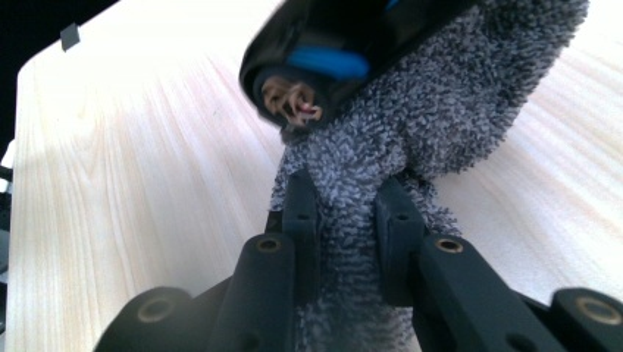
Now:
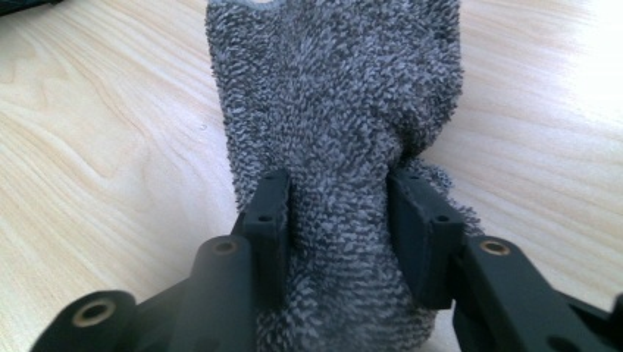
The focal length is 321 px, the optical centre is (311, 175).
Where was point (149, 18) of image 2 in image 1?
[566, 113]
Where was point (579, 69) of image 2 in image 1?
out of view
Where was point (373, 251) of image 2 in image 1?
moved
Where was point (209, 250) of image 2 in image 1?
on the gripper
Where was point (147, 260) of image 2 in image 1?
out of view
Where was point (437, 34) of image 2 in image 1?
moved
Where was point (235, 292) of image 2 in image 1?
on the gripper
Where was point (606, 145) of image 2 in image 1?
out of view
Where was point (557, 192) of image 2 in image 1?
out of view
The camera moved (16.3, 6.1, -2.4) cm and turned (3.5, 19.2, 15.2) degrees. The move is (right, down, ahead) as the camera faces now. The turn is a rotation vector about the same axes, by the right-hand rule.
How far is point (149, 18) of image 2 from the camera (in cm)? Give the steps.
Same point in image 1: (566, 113)
Lens distortion: small
With the camera's turn undone = (566, 113) rotated by (-3.5, -19.2, -15.2) degrees = (405, 101)
Disparity in x = 405 - 149 = 256 px
Pixels from centre = 405 - 311 = 94 px
Depth = (focal length * move right - pixels from centre * move ahead) / disparity = (321 * 16.3 - 94 * (-2.4)) / 256 = (5232.3 - (-225.6)) / 256 = 5457.9 / 256 = 21.3 cm
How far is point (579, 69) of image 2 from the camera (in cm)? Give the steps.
Same point in image 1: out of view, so can't triangulate
Depth by eye: about 15.2 cm
